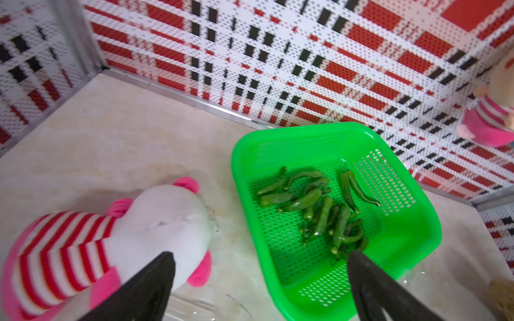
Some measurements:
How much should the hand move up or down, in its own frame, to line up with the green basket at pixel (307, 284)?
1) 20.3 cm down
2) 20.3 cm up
1) 20.3 cm down
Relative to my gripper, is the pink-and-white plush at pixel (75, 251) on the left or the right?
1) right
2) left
2) left
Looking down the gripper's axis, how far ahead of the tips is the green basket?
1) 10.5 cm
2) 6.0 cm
1) 10.5 cm
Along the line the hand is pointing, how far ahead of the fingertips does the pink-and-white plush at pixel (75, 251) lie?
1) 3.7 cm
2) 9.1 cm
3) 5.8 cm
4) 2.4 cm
3) 5.8 cm
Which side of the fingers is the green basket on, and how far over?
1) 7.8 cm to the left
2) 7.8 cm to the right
2) 7.8 cm to the right
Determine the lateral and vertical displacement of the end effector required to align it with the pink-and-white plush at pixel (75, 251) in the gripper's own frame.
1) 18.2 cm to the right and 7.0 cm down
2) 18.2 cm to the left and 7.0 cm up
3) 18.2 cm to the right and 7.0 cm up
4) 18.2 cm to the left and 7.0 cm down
4) 18.2 cm to the left and 7.0 cm down
